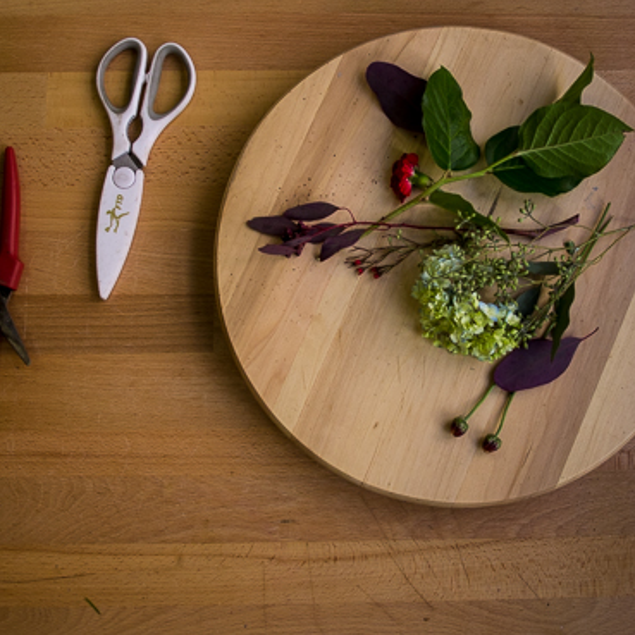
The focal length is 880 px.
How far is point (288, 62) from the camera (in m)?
0.737
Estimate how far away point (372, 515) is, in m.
0.686
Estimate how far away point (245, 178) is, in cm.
65.2
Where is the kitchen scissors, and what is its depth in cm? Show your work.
Pixel: (129, 152)
Endpoints: (102, 296), (164, 45)
Size in the image = sqrt((164 - 102)^2 + (296 - 45)^2) = 259 px
Actual size: about 20.3 cm
Depth = focal length * actual size / size in the image = 880 * 20.3 / 259 = 69.0 cm
